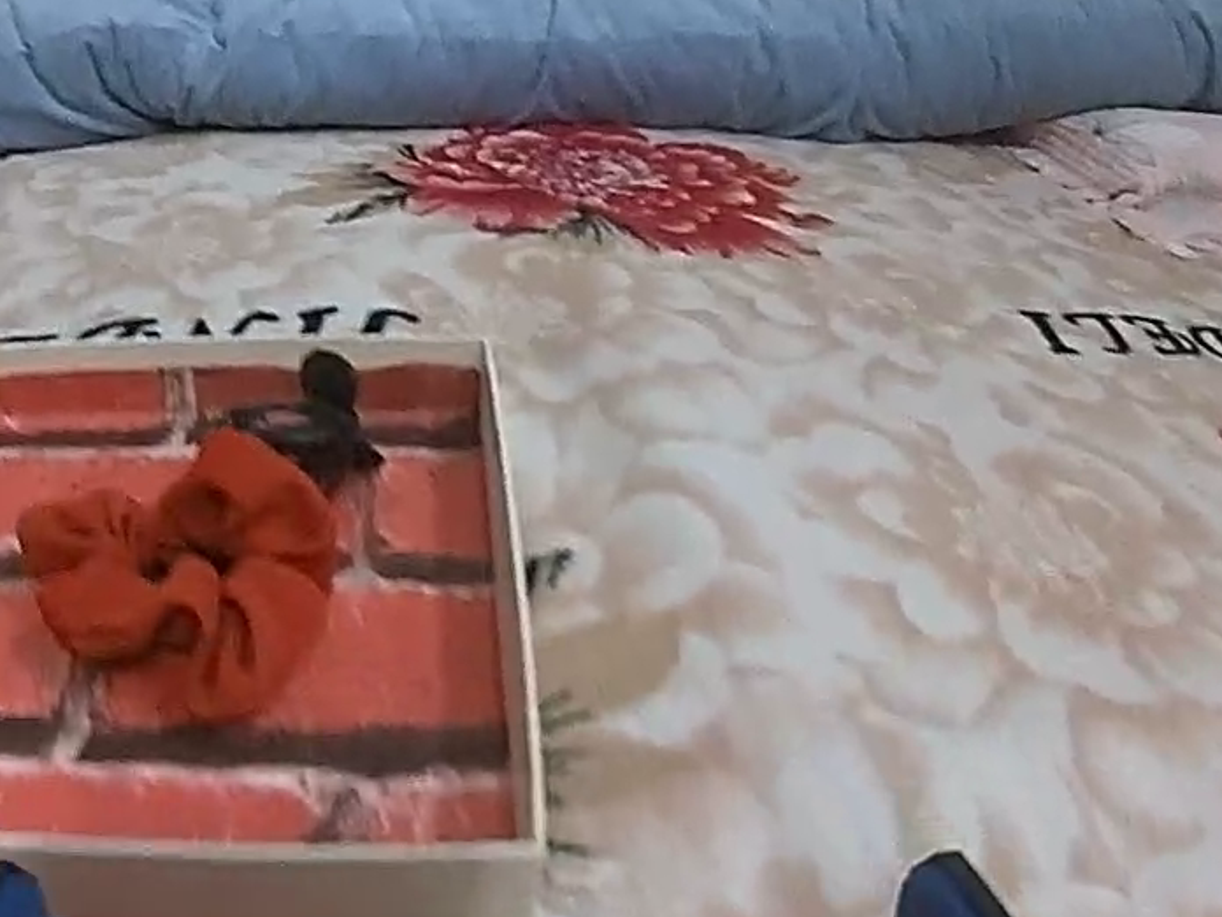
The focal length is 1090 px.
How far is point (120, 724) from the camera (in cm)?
28.4
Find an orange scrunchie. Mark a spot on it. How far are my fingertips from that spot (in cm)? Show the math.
Where the fingertips would meet: at (476, 849), depth ~ 12.9 cm
Orange scrunchie: at (185, 594), depth ~ 27.6 cm
Ahead = object depth - fingertip depth = 27.6 - 12.9 = 14.7 cm
Right of the fingertips ~ -7.5 cm
Down from the fingertips ~ -2.5 cm
Total distance = sqrt(ahead**2 + right**2 + down**2) = sqrt(14.7**2 + (-7.5)**2 + (-2.5)**2) = 16.7 cm
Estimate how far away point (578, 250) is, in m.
0.543
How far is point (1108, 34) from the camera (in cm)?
68.2
